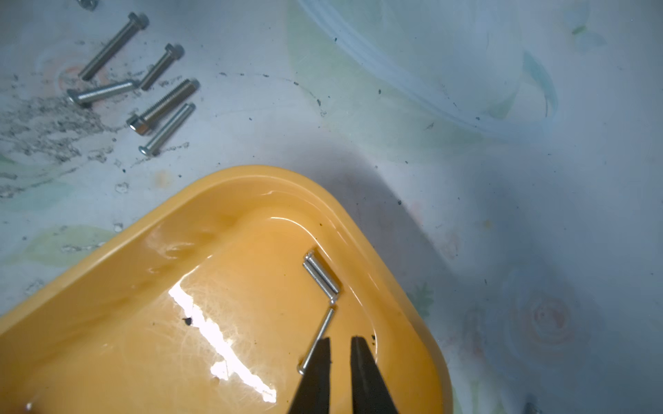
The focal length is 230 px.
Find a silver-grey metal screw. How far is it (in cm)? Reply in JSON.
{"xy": [148, 150], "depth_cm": 16.1}
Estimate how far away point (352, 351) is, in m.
0.085
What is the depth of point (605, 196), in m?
0.204
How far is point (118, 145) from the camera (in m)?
0.161
